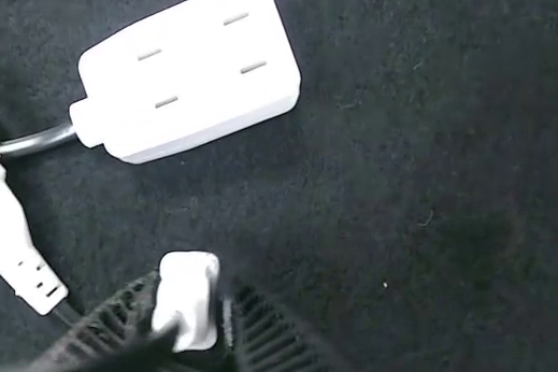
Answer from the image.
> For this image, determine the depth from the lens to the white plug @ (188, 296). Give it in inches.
4.9 inches
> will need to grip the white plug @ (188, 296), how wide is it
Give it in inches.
0.6 inches
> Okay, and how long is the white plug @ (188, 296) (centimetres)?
2.5 centimetres
